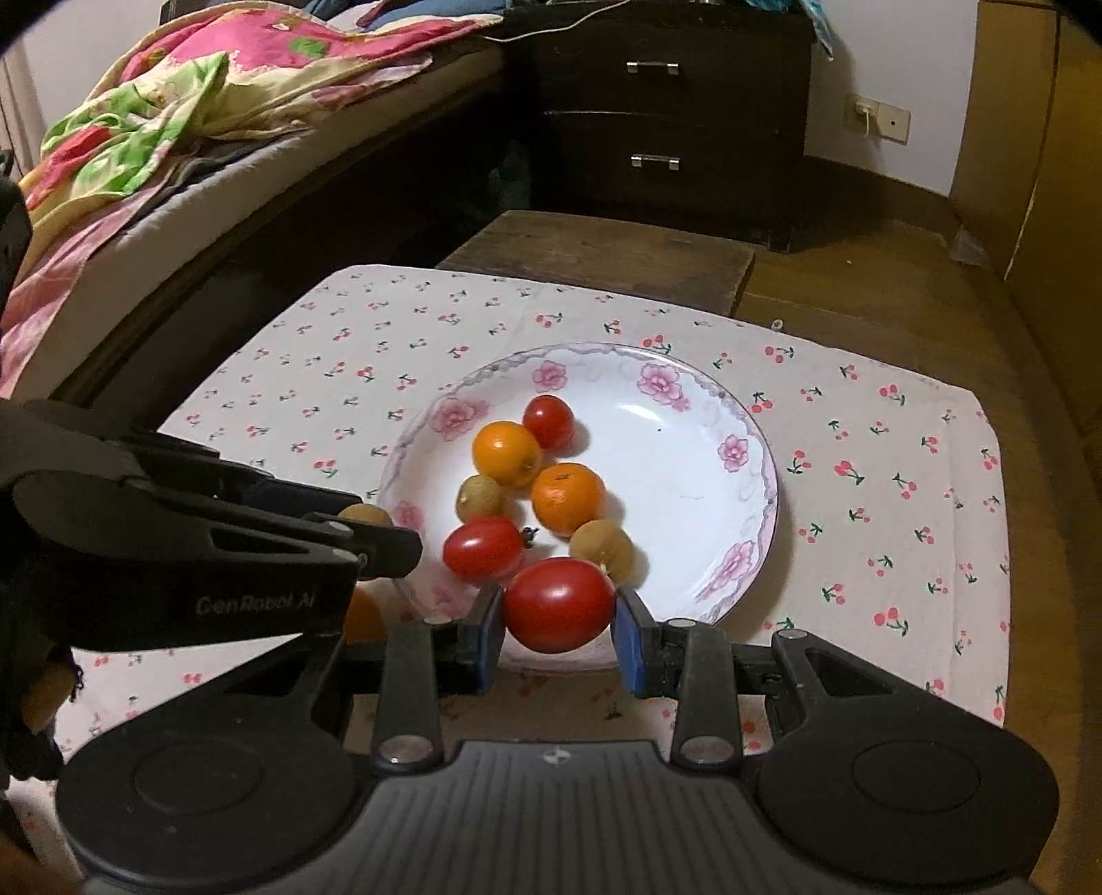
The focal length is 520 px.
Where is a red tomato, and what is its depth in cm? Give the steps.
Pixel: (560, 601)
Edges: (559, 557), (559, 652)
Size in the image = 652 - 557 = 95 px
Actual size: about 2.6 cm
Distance = focal length * actual size / size in the image = 520 * 2.6 / 95 = 14.2 cm
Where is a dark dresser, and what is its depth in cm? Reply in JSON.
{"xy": [663, 113], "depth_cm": 75.0}
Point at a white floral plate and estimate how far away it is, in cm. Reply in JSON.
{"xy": [682, 461], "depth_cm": 25.9}
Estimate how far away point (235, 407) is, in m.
0.341
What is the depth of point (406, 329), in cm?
37.8
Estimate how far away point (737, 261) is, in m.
0.417
